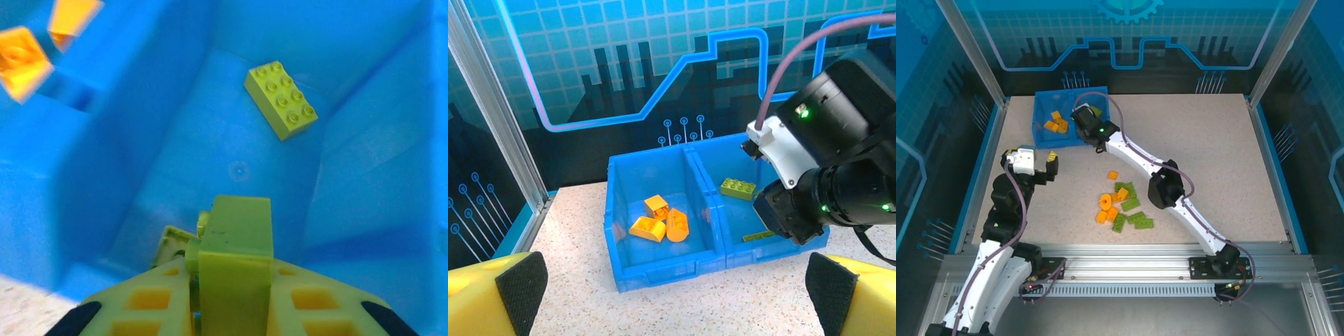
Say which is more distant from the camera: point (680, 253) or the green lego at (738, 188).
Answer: Out of point (680, 253) and the green lego at (738, 188), the one further from the camera is the green lego at (738, 188).
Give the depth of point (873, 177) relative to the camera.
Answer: From the lens, point (873, 177) is about 188 millimeters away.
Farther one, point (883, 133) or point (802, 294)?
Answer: Of point (883, 133) and point (802, 294), the more remote from the camera is point (802, 294).
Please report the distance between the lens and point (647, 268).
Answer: The estimated depth of point (647, 268) from the camera is 366 millimeters.
